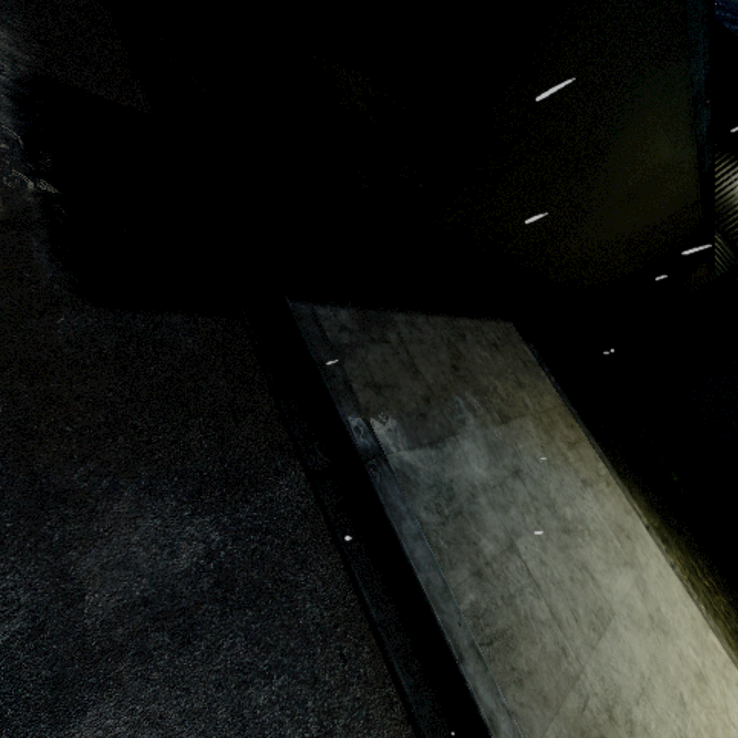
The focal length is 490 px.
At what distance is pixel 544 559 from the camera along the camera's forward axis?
209 inches

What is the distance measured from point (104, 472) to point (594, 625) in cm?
505

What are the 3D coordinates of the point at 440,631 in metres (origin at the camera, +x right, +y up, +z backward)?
(0.56, -2.03, -3.83)

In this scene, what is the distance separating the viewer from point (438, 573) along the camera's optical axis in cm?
412

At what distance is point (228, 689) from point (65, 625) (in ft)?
3.23

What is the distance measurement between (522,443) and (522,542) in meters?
1.60

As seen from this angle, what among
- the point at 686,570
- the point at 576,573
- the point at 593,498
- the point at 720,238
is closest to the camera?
the point at 576,573

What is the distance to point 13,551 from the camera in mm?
2612

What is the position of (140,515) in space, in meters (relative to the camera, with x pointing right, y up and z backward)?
(-1.43, -0.91, -3.12)

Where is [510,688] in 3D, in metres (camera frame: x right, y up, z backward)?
(1.15, -2.56, -3.98)

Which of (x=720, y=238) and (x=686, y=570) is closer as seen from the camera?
(x=686, y=570)

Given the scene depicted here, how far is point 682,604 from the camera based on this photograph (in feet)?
22.9

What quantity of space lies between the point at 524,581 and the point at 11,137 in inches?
241

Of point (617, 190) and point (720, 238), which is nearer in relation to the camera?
point (617, 190)

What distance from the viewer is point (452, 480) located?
5023mm

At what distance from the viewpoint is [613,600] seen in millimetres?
5785

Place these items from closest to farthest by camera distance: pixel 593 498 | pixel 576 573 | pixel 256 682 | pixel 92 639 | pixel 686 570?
pixel 92 639 < pixel 256 682 < pixel 576 573 < pixel 593 498 < pixel 686 570

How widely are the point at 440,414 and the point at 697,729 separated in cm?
446

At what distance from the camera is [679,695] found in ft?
18.3

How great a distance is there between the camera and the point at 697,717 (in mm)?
5581

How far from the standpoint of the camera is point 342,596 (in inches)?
148

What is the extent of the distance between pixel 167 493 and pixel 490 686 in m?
2.84

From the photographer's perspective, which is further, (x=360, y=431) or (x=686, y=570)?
(x=686, y=570)
